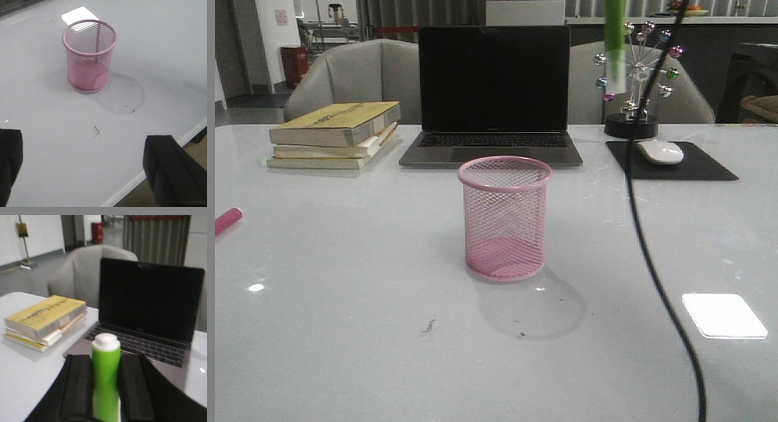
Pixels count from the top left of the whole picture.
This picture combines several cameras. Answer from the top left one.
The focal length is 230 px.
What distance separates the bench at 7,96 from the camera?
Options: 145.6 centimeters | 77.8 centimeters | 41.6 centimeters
41.6 centimeters

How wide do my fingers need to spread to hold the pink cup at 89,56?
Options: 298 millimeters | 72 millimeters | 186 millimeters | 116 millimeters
72 millimeters

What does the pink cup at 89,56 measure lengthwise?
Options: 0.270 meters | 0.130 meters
0.130 meters

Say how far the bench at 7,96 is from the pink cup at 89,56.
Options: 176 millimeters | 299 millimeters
176 millimeters

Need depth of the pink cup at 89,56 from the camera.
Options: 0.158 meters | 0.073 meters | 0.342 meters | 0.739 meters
0.342 meters

